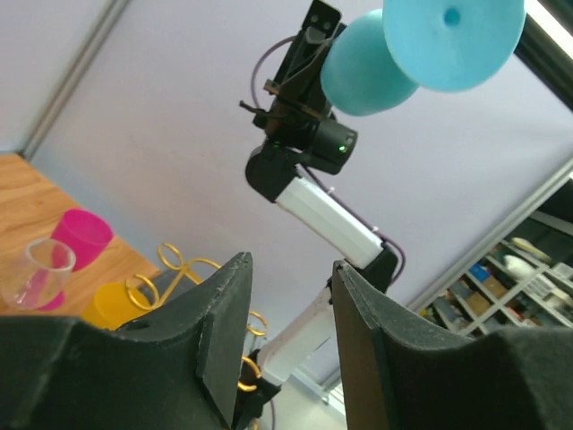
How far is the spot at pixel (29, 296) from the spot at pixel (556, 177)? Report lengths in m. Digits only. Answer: 1.025
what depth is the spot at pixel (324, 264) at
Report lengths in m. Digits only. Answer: 0.908
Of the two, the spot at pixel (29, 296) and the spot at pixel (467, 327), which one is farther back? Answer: spot at pixel (467, 327)
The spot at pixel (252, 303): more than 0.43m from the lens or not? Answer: yes
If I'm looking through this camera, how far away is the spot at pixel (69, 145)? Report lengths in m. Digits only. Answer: 0.892
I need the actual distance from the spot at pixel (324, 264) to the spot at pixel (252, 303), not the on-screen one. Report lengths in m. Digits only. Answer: 0.226
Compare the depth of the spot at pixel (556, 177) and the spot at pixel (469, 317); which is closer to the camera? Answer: spot at pixel (556, 177)
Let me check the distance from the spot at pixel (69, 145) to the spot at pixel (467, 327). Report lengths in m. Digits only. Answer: 5.312
